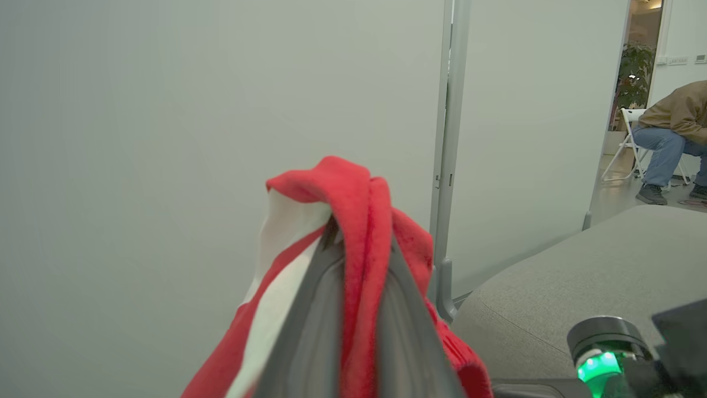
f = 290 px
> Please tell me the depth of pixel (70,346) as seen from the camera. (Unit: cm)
roughly 43.3 centimetres
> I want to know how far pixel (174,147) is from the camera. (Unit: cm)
roughly 44.2 centimetres
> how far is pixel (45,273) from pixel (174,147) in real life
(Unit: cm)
roughly 26.2 centimetres
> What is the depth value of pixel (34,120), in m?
roughly 0.345 metres
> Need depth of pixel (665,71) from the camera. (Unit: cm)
roughly 268.3 centimetres
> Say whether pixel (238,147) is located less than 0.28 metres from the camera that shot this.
no
